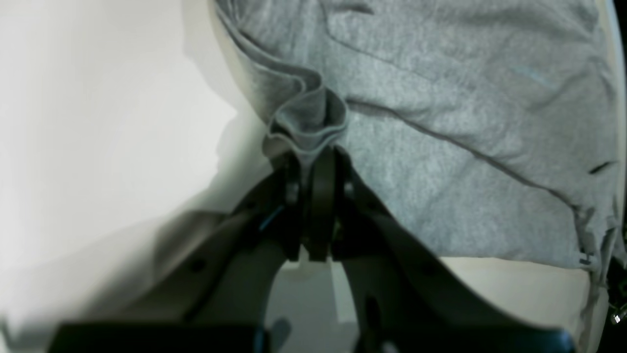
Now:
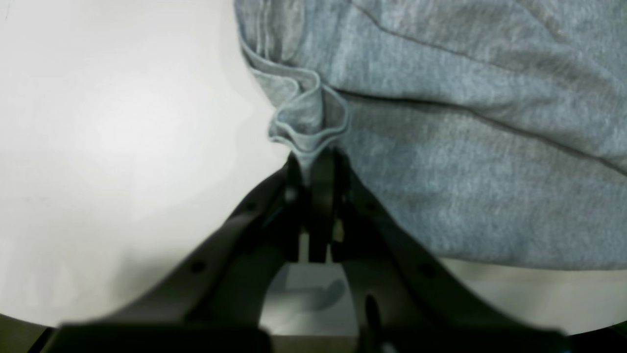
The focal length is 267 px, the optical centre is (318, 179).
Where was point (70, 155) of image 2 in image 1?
out of view
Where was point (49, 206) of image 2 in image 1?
out of view
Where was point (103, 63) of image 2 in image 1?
out of view
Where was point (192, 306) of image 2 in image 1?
on the gripper
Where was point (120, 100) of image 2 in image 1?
out of view
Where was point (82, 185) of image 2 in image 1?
out of view
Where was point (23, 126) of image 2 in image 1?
out of view
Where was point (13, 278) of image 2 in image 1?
out of view
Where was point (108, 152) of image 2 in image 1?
out of view
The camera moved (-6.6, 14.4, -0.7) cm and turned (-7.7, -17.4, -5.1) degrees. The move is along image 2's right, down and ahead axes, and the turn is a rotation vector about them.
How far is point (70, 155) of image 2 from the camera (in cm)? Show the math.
Match in image 1: out of view, so can't triangulate
Estimated depth ≈ 11.1 cm
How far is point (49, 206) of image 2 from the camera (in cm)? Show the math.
Match in image 1: out of view, so can't triangulate
Estimated depth ≈ 11.3 cm
